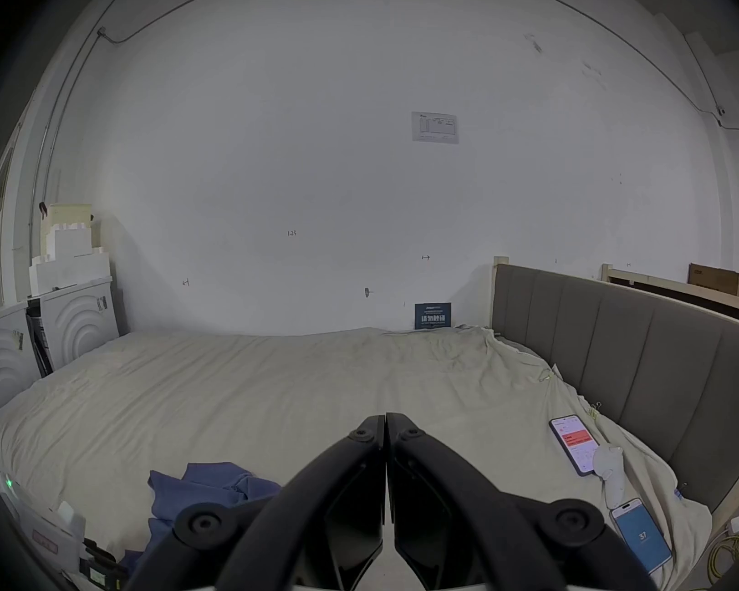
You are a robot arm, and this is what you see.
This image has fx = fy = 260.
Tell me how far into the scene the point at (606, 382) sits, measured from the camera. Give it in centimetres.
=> around 38.5 cm
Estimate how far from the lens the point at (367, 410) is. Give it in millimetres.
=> around 570 mm
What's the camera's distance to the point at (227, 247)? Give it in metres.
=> around 1.151 m
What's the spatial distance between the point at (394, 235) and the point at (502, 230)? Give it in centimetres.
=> around 53.1 cm
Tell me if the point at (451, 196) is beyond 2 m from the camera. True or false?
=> false
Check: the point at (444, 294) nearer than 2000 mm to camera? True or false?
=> true
